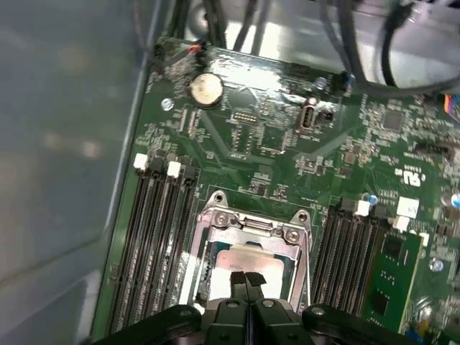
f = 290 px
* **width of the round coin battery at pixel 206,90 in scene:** 2.1 centimeters
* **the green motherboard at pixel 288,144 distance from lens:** 18.6 centimeters
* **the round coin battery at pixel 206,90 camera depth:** 18.0 centimeters
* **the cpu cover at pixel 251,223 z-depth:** 18.1 centimeters
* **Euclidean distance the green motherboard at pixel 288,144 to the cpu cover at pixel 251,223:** 5.7 centimeters
